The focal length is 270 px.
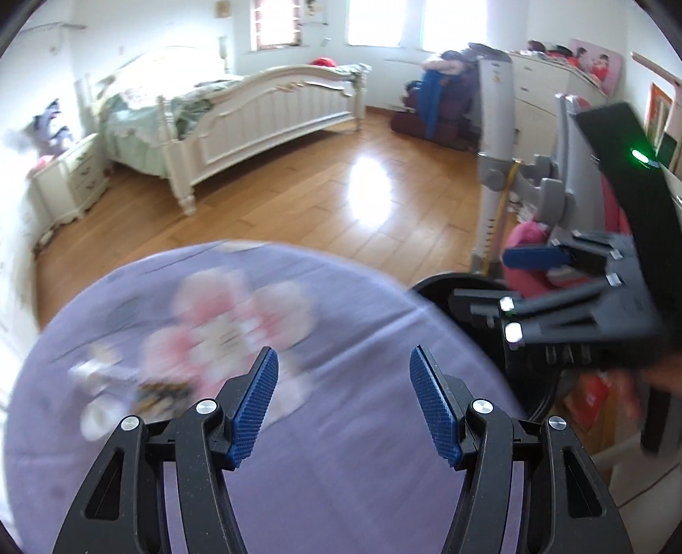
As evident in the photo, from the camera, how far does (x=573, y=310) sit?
0.084 m

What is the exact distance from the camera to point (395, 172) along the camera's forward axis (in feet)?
5.566

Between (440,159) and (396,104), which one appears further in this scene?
(396,104)

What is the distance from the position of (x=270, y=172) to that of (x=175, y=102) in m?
0.800

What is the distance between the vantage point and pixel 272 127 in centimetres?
157.9

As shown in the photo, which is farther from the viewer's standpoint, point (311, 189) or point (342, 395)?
point (311, 189)

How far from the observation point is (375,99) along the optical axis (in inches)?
114.71

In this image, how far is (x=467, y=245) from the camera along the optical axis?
118.7 centimetres

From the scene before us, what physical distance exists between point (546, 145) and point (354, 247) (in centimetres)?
171.0

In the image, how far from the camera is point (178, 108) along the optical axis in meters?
0.993

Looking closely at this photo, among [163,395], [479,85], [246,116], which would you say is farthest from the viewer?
[479,85]

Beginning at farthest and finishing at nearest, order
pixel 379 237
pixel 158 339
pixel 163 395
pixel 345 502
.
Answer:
pixel 379 237
pixel 158 339
pixel 163 395
pixel 345 502

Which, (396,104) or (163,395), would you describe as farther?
(396,104)

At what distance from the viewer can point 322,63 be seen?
1769 mm

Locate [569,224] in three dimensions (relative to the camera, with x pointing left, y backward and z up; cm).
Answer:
(-44.4, -38.9, 10.8)

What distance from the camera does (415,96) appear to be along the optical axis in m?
2.029

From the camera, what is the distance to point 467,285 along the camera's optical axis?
412mm

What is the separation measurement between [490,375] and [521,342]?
0.375ft

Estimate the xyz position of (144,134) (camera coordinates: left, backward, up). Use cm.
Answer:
(110.3, -109.8, 82.3)

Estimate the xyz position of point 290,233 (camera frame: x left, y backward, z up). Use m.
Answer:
(0.222, -1.197, 0.196)

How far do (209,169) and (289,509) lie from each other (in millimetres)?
1584

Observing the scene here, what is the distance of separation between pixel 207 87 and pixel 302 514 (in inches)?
67.12

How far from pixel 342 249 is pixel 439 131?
1802mm
